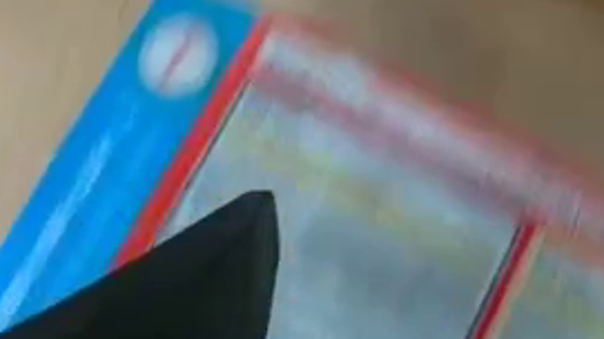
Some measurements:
> Is the camera closer to the spot at <70, 70> than to the spot at <177, 286>?
No
> What is the distance between the spot at <70, 70> and the spot at <279, 5>, measured point to point?
4.7cm
> Say whether the spot at <279, 5> is located less than 30cm from the camera that shot this.
Yes
